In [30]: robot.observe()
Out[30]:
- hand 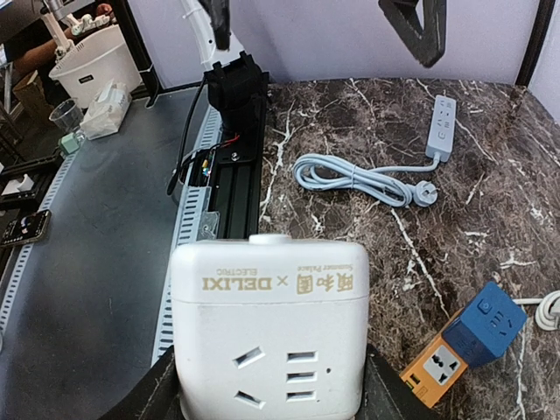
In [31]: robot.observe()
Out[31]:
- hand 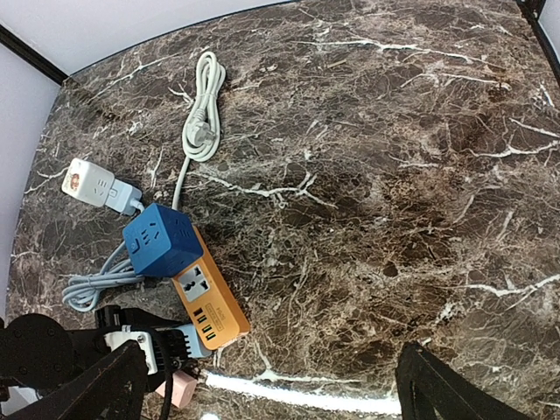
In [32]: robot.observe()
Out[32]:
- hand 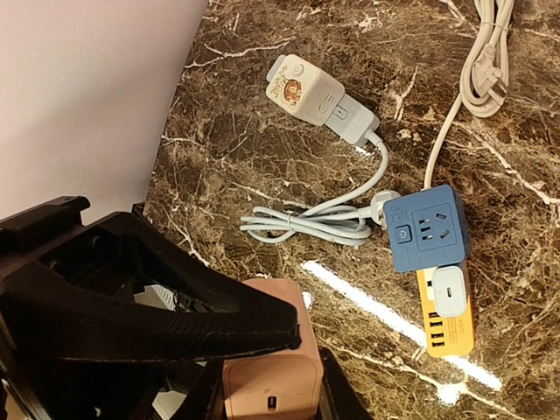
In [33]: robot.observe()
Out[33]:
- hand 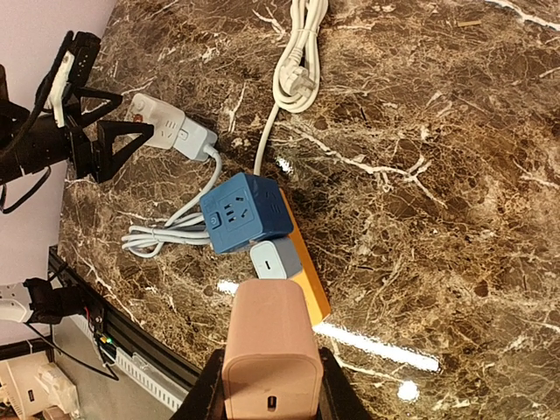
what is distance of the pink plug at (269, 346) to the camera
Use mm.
73 millimeters
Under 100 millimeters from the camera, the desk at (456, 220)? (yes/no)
no
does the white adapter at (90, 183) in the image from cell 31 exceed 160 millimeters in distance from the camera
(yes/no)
yes
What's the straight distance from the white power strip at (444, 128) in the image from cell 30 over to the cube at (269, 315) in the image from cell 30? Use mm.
517 millimeters
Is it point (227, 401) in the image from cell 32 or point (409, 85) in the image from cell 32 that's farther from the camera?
point (409, 85) in the image from cell 32
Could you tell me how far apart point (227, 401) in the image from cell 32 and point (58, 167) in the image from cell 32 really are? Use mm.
637 millimeters
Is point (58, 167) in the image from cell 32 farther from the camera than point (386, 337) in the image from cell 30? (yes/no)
yes
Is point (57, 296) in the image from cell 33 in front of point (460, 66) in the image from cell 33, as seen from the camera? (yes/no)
no
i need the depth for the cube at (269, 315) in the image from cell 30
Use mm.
74 millimeters
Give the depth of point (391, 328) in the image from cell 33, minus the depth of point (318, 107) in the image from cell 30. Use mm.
-285 millimeters
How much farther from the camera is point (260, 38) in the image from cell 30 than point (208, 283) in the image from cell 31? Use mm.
280 millimeters
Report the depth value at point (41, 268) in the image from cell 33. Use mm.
628 millimeters
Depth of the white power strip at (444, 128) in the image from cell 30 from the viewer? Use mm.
455 millimeters
